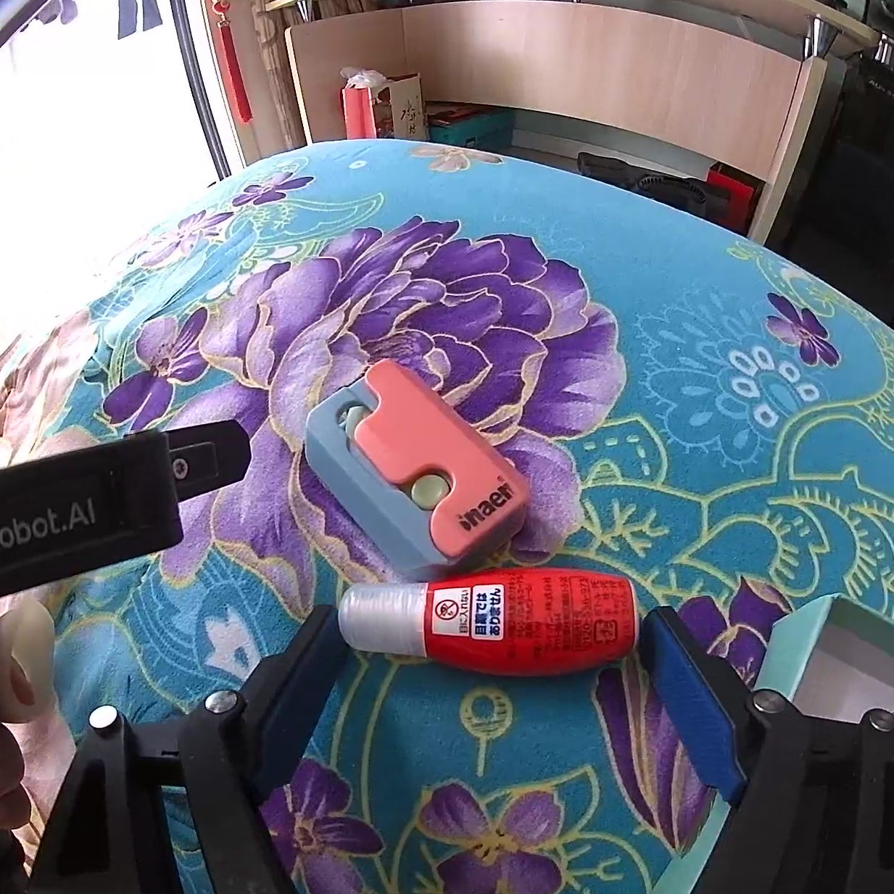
How wide must the gripper open to fit around the red bottle?
Answer: ~1.0 inches.
What depth would a depth sensor at the camera report for the mint-rimmed white box?
Answer: ~3.4 inches.
Camera distance of the red bottle?
Answer: ~4.1 inches.
